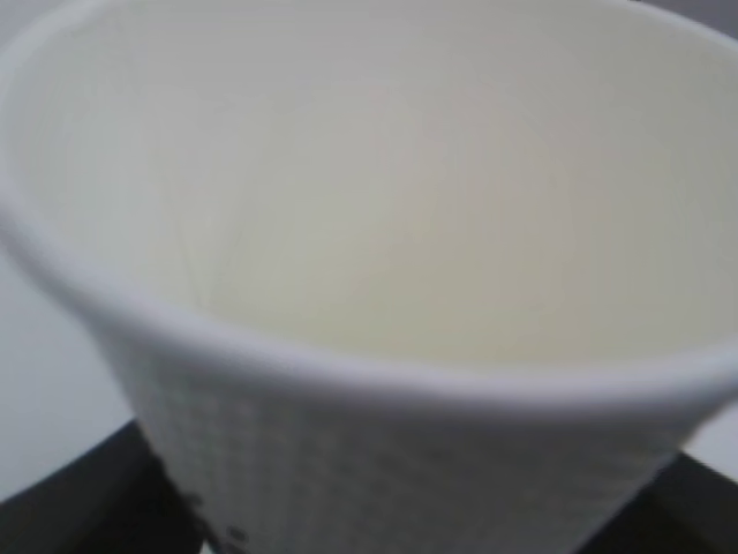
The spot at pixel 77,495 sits 3 in from the camera.
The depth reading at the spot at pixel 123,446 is 3 in.
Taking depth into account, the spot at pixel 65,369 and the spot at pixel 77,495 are 8 in apart.
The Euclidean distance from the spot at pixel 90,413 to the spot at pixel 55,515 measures 8 in.
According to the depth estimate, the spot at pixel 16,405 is 9 in from the camera.
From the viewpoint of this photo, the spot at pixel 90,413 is 9 in away.
